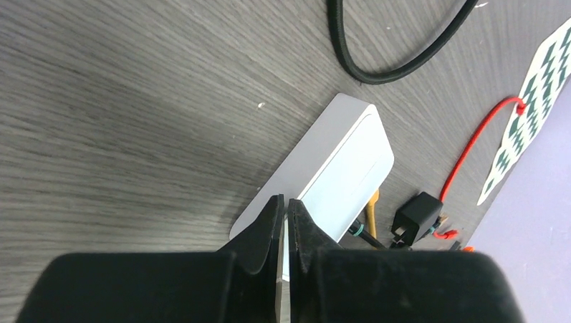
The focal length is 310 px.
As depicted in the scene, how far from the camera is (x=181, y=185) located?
5.12 inches

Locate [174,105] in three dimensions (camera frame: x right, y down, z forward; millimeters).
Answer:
(-40, -20, 113)

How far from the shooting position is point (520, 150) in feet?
2.30

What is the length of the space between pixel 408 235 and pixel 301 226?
256 millimetres

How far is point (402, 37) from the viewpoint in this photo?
19.1 centimetres

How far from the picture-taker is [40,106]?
8.7 cm

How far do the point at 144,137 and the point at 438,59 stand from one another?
0.22 meters

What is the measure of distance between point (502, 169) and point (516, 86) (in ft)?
0.94

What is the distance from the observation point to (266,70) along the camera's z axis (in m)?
0.13

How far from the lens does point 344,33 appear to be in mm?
150

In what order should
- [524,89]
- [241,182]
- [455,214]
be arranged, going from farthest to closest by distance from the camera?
1. [455,214]
2. [524,89]
3. [241,182]

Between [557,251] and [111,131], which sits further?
[557,251]

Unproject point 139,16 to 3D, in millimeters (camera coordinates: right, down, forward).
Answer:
(-44, -44, 93)

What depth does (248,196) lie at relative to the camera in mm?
160

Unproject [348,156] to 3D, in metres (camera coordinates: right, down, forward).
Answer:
(0.033, -0.003, 0.164)

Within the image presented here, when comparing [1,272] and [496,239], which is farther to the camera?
[496,239]

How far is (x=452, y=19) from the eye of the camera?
21.2cm

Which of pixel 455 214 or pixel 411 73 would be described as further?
pixel 455 214

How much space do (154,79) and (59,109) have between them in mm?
29

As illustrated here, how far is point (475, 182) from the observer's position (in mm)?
519

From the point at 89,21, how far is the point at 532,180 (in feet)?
3.13

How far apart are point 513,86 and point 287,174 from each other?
0.42 metres

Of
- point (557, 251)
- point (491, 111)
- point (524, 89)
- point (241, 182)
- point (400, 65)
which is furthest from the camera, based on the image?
point (557, 251)
